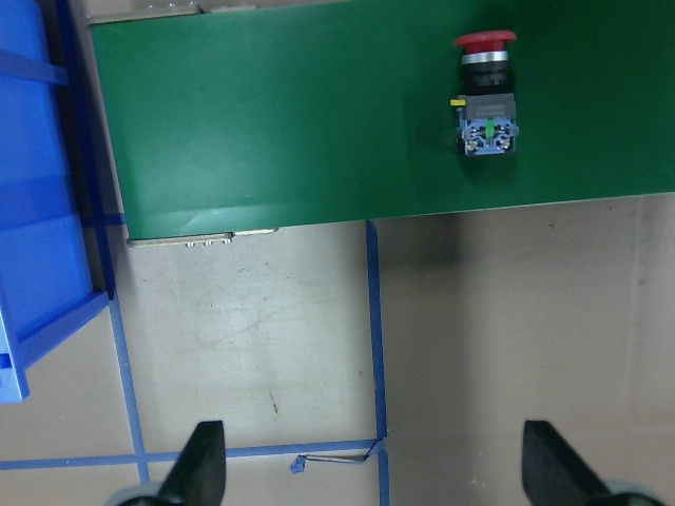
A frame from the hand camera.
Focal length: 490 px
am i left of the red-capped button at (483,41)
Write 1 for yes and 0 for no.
1
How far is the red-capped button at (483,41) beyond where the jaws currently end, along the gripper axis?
19 cm more.
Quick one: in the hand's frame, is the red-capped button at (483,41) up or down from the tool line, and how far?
Shift 18 cm up.
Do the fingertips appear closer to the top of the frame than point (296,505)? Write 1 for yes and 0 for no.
1.
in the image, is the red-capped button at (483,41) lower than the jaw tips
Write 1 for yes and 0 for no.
0.
